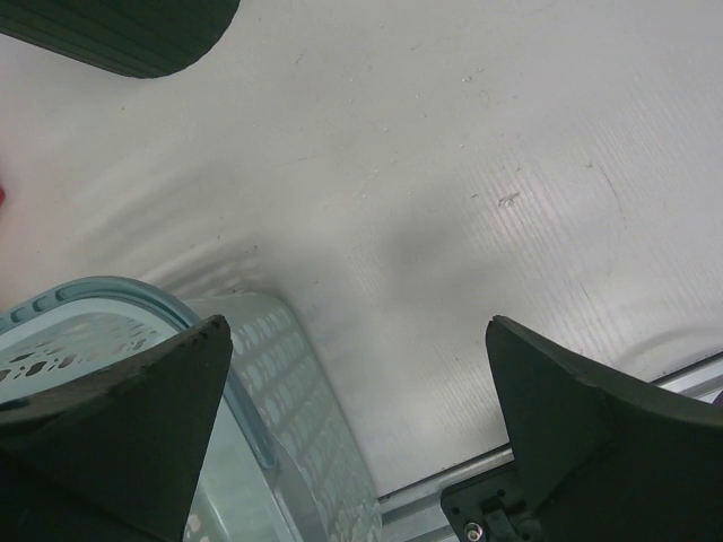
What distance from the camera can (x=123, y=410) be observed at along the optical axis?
0.083m

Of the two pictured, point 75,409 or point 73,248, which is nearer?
point 75,409

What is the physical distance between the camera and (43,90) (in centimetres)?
39.4

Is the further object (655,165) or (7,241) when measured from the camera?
(7,241)

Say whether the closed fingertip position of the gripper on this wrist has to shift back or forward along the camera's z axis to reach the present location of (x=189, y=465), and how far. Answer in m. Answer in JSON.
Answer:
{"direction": "back", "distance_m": 0.035}

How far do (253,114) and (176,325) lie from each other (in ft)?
0.724

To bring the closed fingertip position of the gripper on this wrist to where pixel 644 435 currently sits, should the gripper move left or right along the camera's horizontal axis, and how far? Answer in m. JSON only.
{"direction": "right", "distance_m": 0.045}

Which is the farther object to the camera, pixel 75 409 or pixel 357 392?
pixel 357 392

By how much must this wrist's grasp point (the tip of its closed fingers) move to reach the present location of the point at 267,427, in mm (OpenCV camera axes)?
(-45, 57, 64)

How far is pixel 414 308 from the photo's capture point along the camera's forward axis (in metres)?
0.348

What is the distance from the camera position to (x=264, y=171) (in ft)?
1.181

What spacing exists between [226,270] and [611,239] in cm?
30.3

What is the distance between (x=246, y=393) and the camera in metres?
0.210

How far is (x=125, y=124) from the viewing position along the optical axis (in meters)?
0.380

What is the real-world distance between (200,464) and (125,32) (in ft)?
0.971

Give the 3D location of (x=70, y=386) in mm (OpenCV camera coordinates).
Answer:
(-59, 23, 88)

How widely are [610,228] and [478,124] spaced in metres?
0.121

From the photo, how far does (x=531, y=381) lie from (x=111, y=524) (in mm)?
97

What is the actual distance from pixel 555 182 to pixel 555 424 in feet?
0.853

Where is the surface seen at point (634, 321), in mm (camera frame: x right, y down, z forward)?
(197, 34, 317)

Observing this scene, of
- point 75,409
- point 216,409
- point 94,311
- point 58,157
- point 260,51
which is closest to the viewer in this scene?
point 75,409

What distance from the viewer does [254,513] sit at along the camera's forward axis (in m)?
0.395

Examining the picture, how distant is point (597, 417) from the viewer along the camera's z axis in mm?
81

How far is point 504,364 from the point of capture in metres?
0.133

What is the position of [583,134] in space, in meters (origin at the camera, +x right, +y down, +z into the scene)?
(0.157, -0.099, 0.311)

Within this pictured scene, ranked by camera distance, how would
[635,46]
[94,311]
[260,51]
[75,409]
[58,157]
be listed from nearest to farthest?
[75,409] < [94,311] < [635,46] < [260,51] < [58,157]

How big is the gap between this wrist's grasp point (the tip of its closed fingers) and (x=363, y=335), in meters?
0.211
